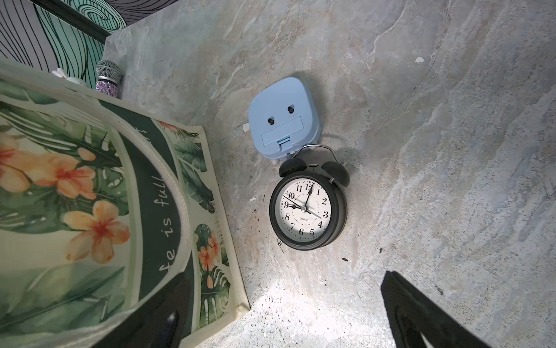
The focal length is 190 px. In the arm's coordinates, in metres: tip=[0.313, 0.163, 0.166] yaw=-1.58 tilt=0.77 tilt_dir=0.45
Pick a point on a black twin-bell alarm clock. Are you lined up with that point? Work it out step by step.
Black twin-bell alarm clock: pixel (307, 208)
Going straight down, the gripper lands at: (336, 243)
Offset right in the image ≈ -0.026 m
Offset up in the image ≈ 0.039 m
Image right, in the arm's axes = (cos(yaw), sin(yaw)) = (cos(-1.58), sin(-1.58)) = (-0.009, -1.000)
Image up, in the arm's axes = (-sin(yaw), cos(yaw)) = (1.000, -0.009)
Move = offset right × image right + offset up × image up = -0.026 × (-0.009, -1.000) + 0.039 × (1.000, -0.009) = (0.039, 0.026) m
Target = tip + move = (0.313, 0.163) + (0.039, 0.026) = (0.352, 0.189) m
Length of the move = √(0.039² + 0.026²) = 0.047 m
Lined up (within 0.02 m)? 0.047 ≥ 0.02, so no
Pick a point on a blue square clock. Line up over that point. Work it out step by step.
Blue square clock: pixel (284, 120)
Going straight down, the gripper lands at: (336, 243)
Offset right in the image ≈ -0.052 m
Offset up in the image ≈ 0.145 m
Image right, in the arm's axes = (cos(yaw), sin(yaw)) = (cos(-1.58), sin(-1.58)) = (-0.009, -1.000)
Image up, in the arm's axes = (-sin(yaw), cos(yaw)) = (1.000, -0.009)
Move = offset right × image right + offset up × image up = -0.052 × (-0.009, -1.000) + 0.145 × (1.000, -0.009) = (0.145, 0.051) m
Target = tip + move = (0.313, 0.163) + (0.145, 0.051) = (0.458, 0.214) m
Length of the move = √(0.145² + 0.051²) = 0.154 m
Already lined up (within 0.02 m)? 0.154 ≥ 0.02, so no
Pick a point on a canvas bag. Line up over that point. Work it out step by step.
Canvas bag: pixel (90, 196)
Going straight down, the gripper lands at: (336, 243)
Offset right in the image ≈ -0.173 m
Offset up in the image ≈ 0.044 m
Image right, in the arm's axes = (cos(yaw), sin(yaw)) = (cos(-1.58), sin(-1.58)) = (-0.009, -1.000)
Image up, in the arm's axes = (-sin(yaw), cos(yaw)) = (1.000, -0.009)
Move = offset right × image right + offset up × image up = -0.173 × (-0.009, -1.000) + 0.044 × (1.000, -0.009) = (0.046, 0.173) m
Target = tip + move = (0.313, 0.163) + (0.046, 0.173) = (0.359, 0.336) m
Length of the move = √(0.046² + 0.173²) = 0.179 m
Already lined up (within 0.02 m)? 0.179 ≥ 0.02, so no
